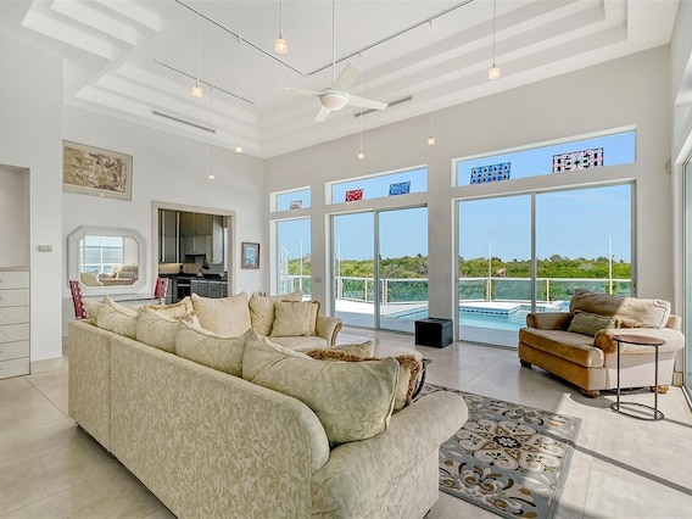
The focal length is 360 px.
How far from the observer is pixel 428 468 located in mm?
1705

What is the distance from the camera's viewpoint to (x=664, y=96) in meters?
4.03

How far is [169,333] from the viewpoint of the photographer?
2112mm

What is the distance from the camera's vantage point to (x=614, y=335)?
3.31 metres

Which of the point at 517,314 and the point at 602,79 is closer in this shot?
the point at 602,79

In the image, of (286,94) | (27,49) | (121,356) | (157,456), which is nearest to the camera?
(157,456)

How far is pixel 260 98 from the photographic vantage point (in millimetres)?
6486

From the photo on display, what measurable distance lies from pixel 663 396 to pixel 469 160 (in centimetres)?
381

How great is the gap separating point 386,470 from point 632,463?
2.08 meters

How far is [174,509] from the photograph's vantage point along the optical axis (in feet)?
5.80

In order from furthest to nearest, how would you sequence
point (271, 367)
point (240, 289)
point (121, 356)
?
1. point (240, 289)
2. point (121, 356)
3. point (271, 367)

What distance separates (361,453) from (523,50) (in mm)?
5049

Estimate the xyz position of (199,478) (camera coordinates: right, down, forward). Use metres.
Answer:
(-0.66, 0.98, 1.62)

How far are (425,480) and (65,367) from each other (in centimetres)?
481

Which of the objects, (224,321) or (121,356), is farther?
(224,321)

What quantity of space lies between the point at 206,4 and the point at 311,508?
489 cm

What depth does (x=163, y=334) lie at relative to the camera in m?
2.14

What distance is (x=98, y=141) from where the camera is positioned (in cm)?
587

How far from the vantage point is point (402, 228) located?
6.49 meters

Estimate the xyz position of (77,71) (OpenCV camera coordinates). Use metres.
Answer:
(-3.56, -2.50, 4.79)

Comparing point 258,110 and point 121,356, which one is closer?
point 121,356

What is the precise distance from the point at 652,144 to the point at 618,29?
135 centimetres

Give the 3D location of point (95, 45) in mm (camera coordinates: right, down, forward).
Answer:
(-3028, -2589, 4366)
